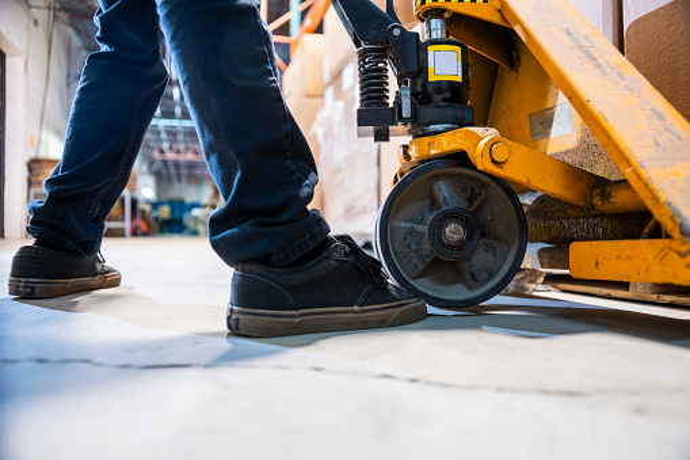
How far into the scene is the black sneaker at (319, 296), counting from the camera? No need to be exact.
From where the picture was taken, the black sneaker at (319, 296) is about 78 centimeters away.
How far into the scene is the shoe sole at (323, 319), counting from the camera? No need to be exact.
From where the picture was taken, the shoe sole at (323, 319) is about 78 centimeters away.
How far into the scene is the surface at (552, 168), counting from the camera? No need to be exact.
From where the picture was taken, the surface at (552, 168) is about 90 centimeters away.
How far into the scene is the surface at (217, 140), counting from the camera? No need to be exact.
From where the picture was taken, the surface at (217, 140) is about 74 centimeters away.
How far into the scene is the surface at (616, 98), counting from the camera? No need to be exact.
From where the picture was taken, the surface at (616, 98) is about 80 centimeters away.
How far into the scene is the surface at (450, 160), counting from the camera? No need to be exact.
From where the picture was taken, the surface at (450, 160) is about 92 centimeters away.
